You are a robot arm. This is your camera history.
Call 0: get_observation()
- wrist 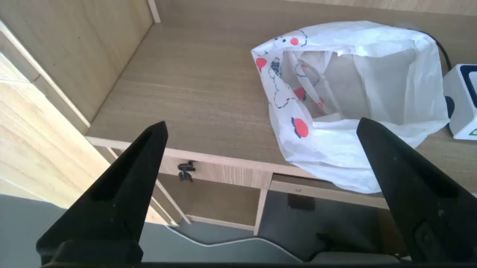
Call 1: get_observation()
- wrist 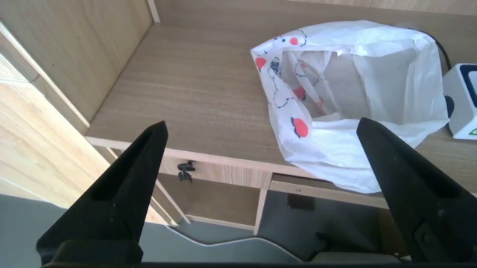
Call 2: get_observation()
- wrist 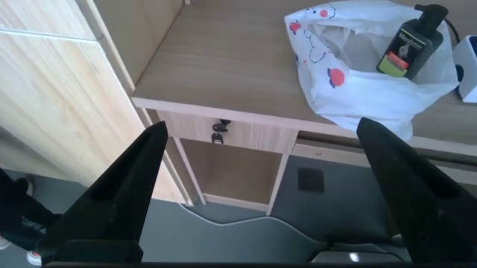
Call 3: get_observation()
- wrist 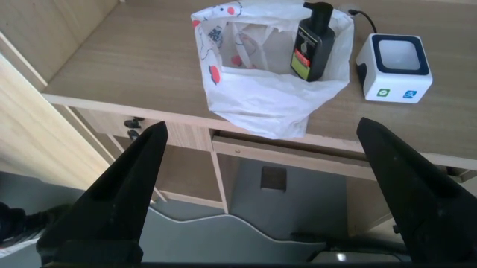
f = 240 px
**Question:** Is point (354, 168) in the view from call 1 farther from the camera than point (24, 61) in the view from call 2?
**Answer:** no

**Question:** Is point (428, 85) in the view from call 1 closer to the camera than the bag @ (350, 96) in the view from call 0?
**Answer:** yes

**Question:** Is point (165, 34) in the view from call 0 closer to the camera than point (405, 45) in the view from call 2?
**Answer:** no

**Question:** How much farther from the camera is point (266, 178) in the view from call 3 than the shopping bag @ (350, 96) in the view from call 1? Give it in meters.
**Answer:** 0.678 metres

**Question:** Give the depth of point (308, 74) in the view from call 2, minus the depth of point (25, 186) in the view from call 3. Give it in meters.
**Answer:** -0.778 metres

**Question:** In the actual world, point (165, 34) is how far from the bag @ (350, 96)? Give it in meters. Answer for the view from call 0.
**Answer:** approx. 0.424 metres

